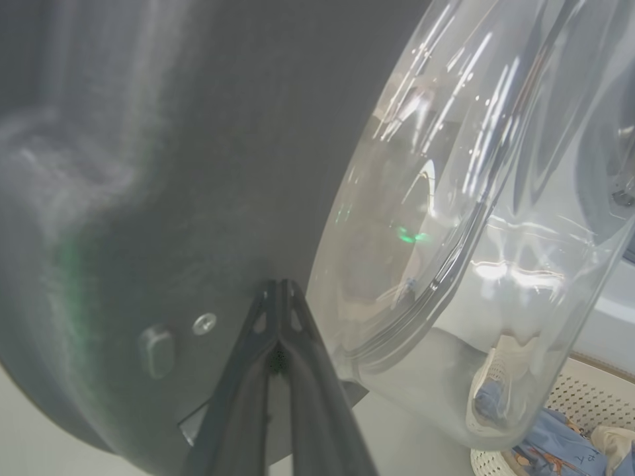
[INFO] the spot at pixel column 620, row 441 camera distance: 47.6 centimetres.
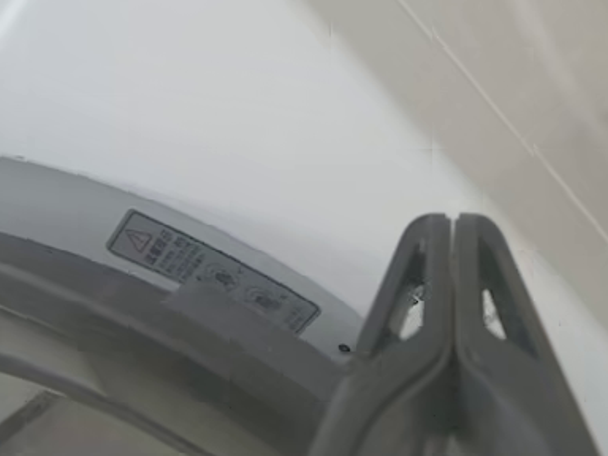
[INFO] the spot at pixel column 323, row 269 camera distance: 23.7 centimetres.
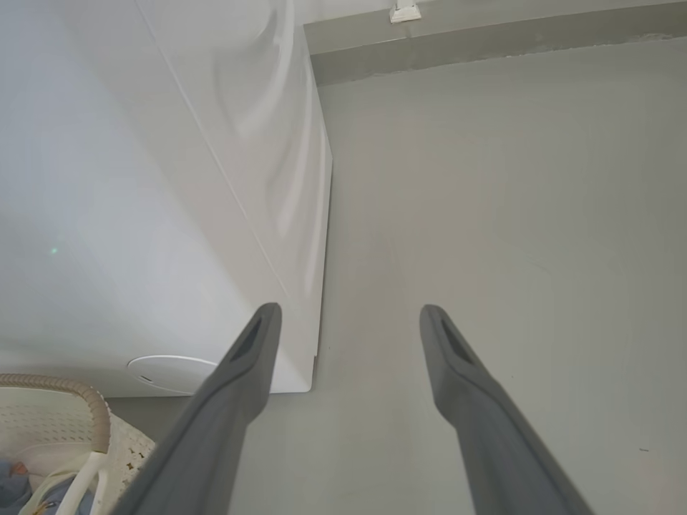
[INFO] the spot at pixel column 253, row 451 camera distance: 35.9 centimetres.
